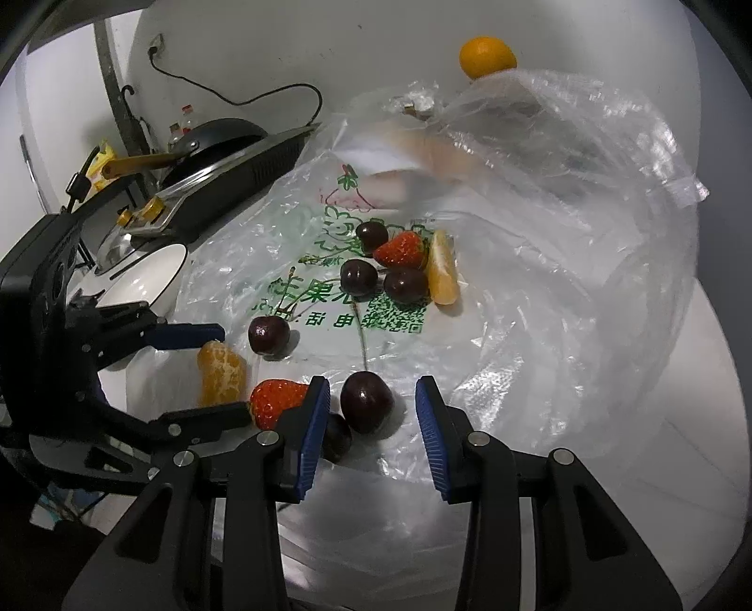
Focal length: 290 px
To reach the orange wedge at x=442, y=274, which is stationary, would the dark cherry at x=366, y=402 move closer to the camera or farther from the camera? Answer: Farther.
How must the strawberry at x=272, y=397 translate in the camera frame (left/right, up/down, forward/back) to arrive where the orange wedge at x=442, y=274 is? [cm] A rough figure will do. Answer: Right by 9 centimeters, up by 6 centimeters, forward by 5 centimeters.
Measured from the dark cherry at x=366, y=402, is the orange wedge at x=442, y=274 up or down in the camera frame? Answer: Up.
Hey, quick question: would the orange wedge at x=442, y=274 be too wide for the gripper if the fingers open to 3.9 centimeters? (Y/N) Answer: N.
is the dark cherry at x=366, y=402 more than 4 centimeters across
(Y/N) Answer: N.
